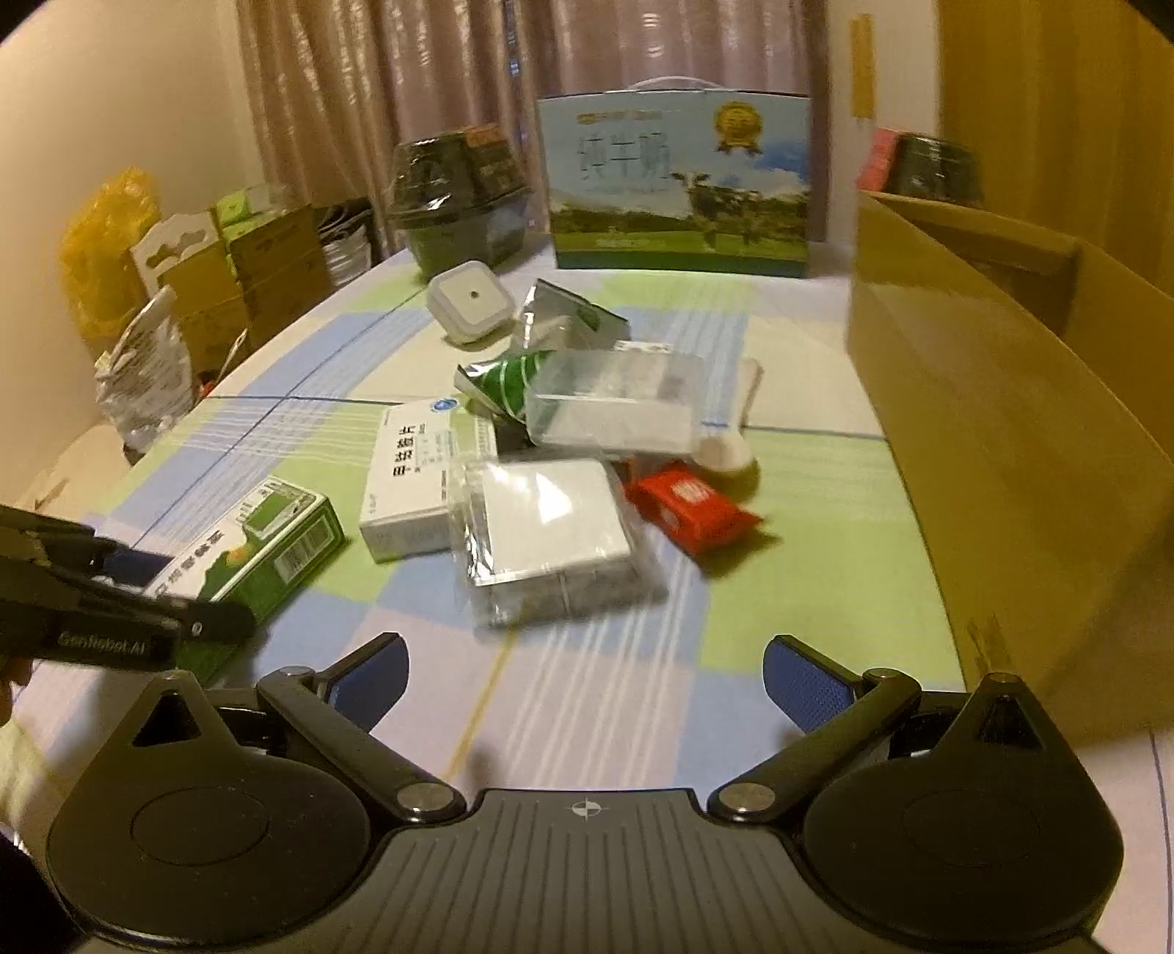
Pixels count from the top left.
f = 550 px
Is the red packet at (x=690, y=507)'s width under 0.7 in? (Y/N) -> N
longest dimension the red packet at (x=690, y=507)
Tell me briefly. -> 2.1 in or so.
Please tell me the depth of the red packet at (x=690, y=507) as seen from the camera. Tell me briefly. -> Approximately 9.2 in.
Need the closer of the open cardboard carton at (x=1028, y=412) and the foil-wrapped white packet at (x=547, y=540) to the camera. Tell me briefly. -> Looks like the open cardboard carton.
